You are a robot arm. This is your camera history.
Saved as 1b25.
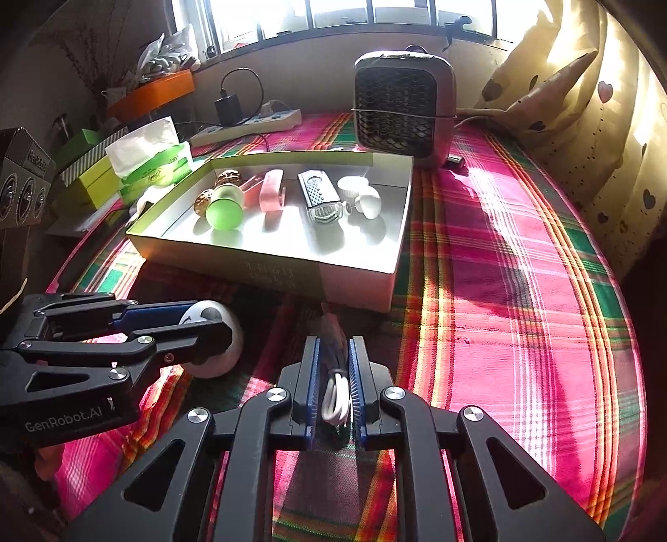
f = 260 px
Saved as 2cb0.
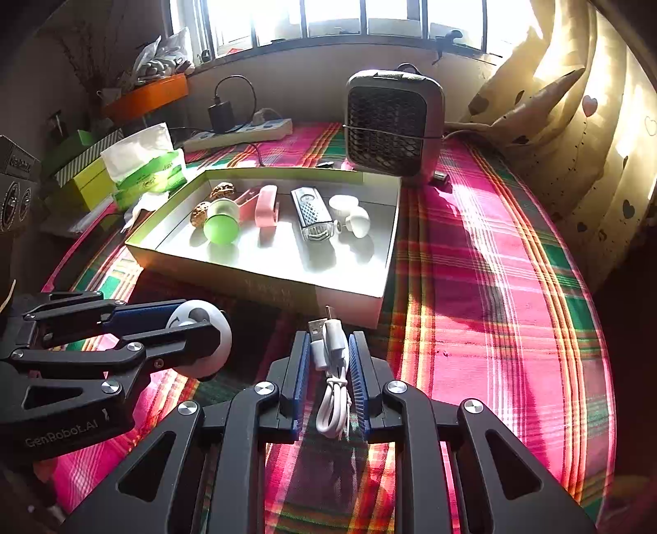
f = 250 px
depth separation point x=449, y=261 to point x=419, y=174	5.4 centimetres
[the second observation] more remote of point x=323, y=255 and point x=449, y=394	point x=323, y=255
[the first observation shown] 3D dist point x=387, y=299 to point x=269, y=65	64.4 centimetres
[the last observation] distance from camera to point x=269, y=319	17.0 centimetres
